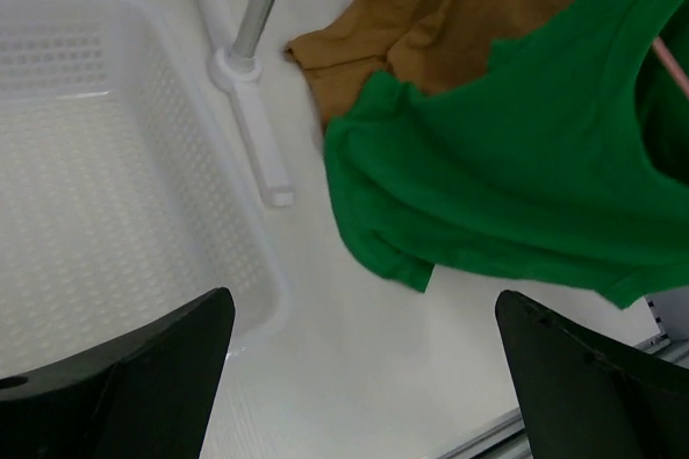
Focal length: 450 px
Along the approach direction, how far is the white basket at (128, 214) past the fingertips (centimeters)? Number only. 21.6
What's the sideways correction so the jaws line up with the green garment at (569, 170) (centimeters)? right by 17.0
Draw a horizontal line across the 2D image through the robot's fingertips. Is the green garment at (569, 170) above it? yes
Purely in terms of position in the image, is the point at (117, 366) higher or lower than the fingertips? lower
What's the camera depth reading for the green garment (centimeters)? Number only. 39.0
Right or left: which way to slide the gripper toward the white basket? left
